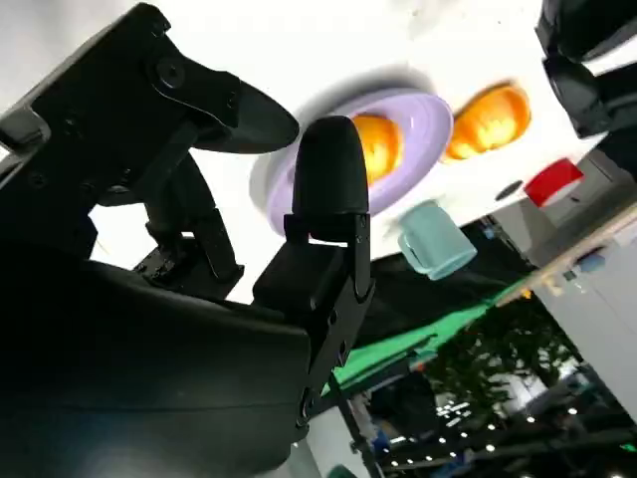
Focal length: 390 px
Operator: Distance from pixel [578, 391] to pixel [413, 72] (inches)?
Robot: Approx. 192.4 in.
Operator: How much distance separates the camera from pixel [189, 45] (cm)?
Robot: Approx. 20.5 cm.
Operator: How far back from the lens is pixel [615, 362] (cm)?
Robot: Approx. 209.3 cm.
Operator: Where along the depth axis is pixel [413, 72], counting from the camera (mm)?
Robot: Approx. 309 mm.
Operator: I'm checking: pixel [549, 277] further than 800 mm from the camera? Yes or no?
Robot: Yes.
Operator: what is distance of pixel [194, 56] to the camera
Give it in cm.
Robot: Approx. 21.1 cm.
